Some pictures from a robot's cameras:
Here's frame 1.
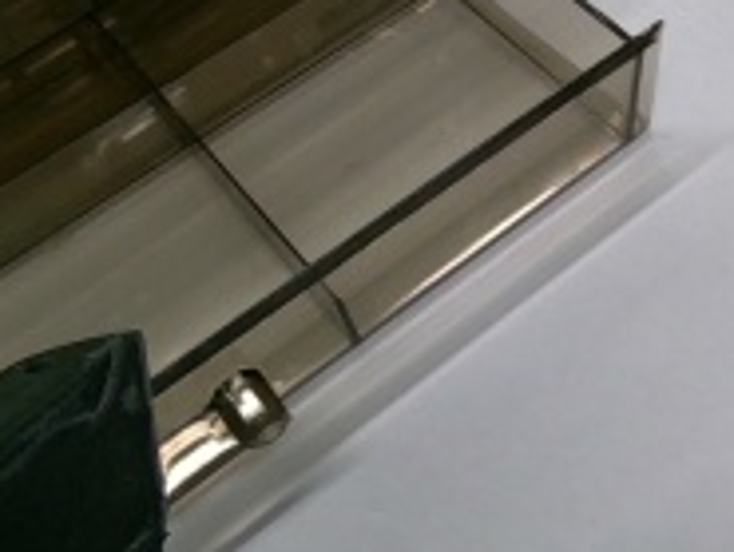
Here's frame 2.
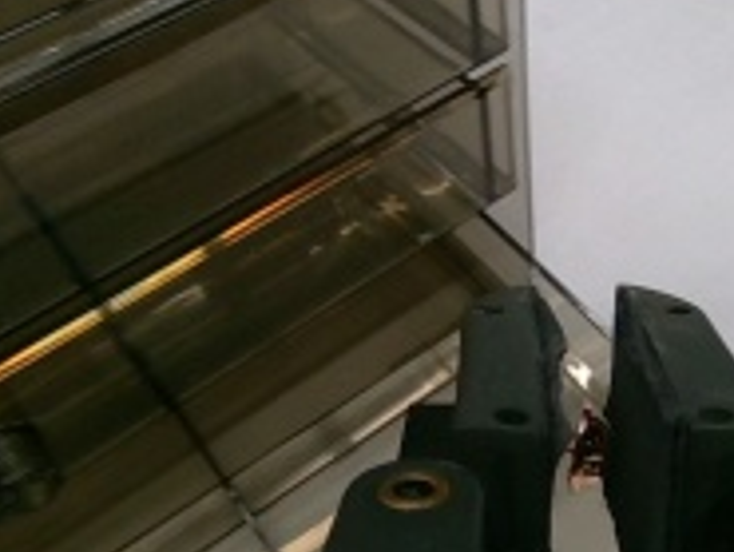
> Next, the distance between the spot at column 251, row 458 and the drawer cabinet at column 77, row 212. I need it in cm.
8.2
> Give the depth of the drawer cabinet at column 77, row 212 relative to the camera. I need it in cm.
12.6
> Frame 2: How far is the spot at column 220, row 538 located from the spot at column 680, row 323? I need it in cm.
11.9
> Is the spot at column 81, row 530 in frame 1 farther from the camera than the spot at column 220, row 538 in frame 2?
No
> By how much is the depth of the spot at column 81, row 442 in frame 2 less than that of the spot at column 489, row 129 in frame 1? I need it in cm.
4.3
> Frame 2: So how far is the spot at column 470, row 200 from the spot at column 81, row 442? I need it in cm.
8.2
